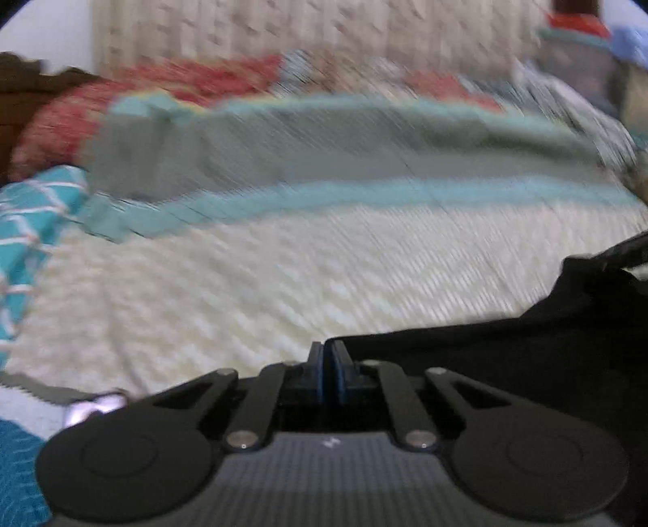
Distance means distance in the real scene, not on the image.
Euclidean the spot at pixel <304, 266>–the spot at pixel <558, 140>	78.1 cm
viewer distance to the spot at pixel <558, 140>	57.2 cm
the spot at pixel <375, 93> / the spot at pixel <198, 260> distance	65.8 cm
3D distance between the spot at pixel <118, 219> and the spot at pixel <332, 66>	81.4 cm
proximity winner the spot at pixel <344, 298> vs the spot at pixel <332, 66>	the spot at pixel <344, 298>
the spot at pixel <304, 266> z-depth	29.0 cm
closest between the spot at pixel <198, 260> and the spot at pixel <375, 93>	the spot at pixel <198, 260>
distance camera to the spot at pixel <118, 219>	39.6 cm
